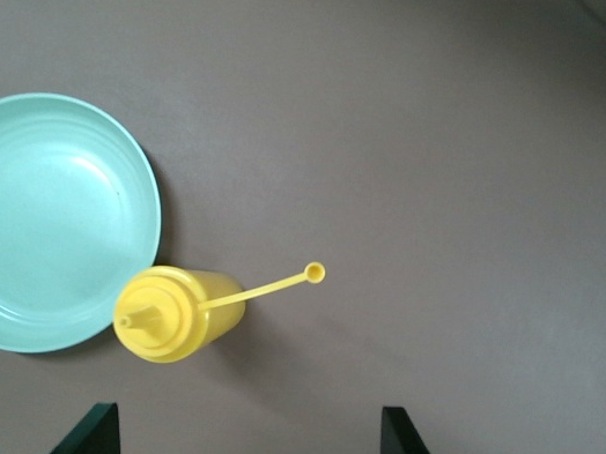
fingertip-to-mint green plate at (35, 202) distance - 29.2 centimeters
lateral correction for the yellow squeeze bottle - left
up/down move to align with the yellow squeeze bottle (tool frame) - up by 2.8 centimeters
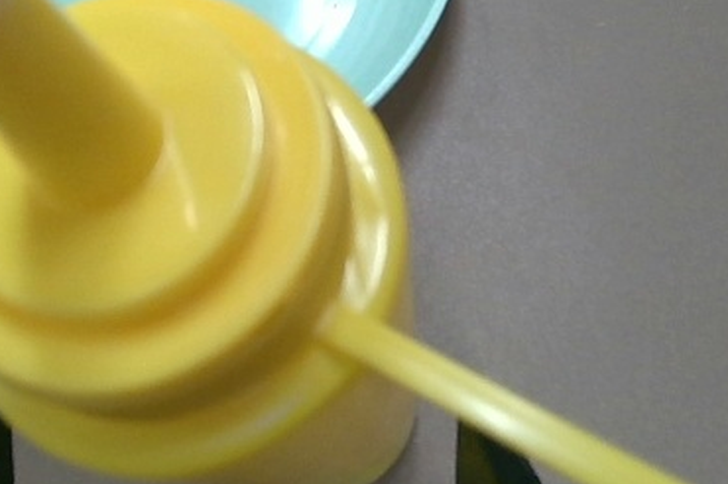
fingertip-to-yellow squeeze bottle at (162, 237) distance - 11.7 centimeters
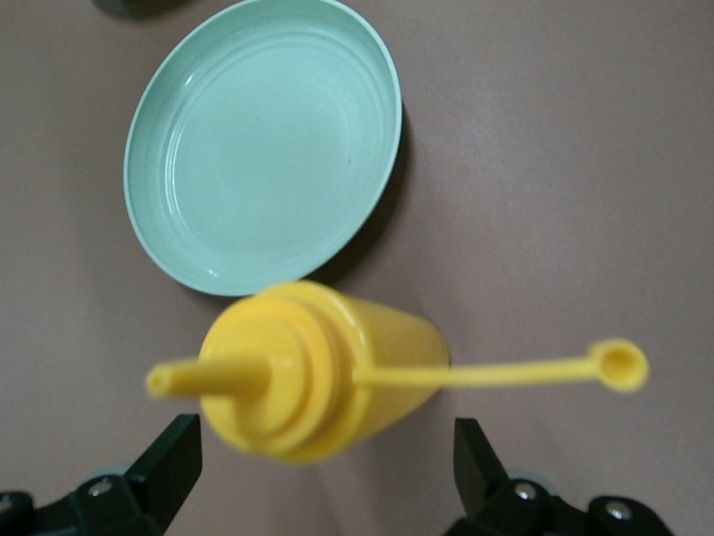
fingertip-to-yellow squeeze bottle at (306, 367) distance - 6.8 centimeters
